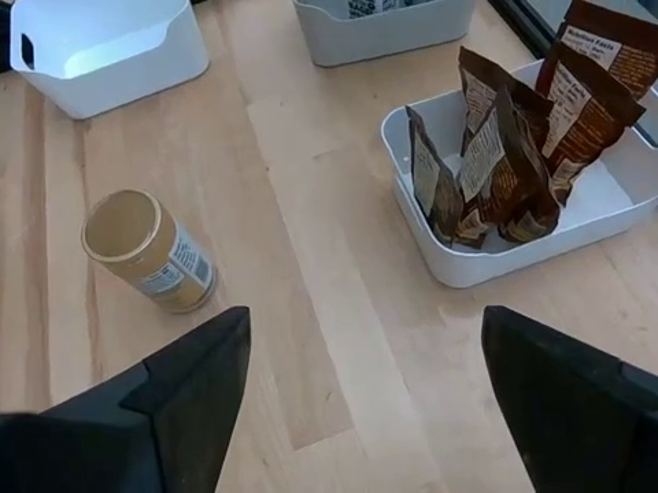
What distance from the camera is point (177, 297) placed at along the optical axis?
35.1cm

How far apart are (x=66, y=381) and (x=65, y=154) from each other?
261mm

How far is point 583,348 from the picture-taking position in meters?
0.081

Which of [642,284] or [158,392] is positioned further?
[642,284]

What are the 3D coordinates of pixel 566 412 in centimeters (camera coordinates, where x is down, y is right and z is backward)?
(2.8, 4.0, -7.4)

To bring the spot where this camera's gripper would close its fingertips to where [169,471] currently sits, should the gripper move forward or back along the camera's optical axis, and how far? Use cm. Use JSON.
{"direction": "back", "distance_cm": 4.6}

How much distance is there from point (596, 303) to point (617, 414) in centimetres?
32.2

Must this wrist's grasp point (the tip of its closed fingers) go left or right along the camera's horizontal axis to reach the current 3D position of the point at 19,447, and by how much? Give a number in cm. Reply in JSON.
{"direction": "left", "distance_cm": 3.5}

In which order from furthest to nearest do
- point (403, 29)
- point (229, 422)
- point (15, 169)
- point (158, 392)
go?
point (15, 169) → point (403, 29) → point (229, 422) → point (158, 392)

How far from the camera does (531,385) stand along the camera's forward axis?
0.084m

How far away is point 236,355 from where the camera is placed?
92 millimetres

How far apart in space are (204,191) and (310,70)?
0.185 m

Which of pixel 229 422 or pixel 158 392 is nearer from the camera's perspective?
pixel 158 392

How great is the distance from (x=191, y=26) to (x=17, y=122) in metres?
0.253

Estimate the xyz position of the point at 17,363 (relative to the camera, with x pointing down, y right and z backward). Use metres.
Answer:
(0.104, -0.276, -0.384)

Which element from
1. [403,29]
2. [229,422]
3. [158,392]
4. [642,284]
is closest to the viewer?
[158,392]

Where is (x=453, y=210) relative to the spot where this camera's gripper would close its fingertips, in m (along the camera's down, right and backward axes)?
(-0.043, 0.072, -0.181)

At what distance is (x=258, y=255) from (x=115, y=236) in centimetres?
12.9

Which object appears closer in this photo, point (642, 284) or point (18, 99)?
point (642, 284)

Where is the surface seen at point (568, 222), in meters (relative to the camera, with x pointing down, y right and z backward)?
(-0.020, 0.198, -0.367)

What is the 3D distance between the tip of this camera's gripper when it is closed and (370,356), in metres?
0.246

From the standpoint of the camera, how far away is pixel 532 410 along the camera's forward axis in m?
0.084

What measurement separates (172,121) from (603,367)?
0.501m

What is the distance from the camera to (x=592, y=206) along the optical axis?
1.213 ft

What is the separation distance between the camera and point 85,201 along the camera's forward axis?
0.457m

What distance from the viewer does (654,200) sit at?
310 mm

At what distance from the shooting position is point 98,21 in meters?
0.544
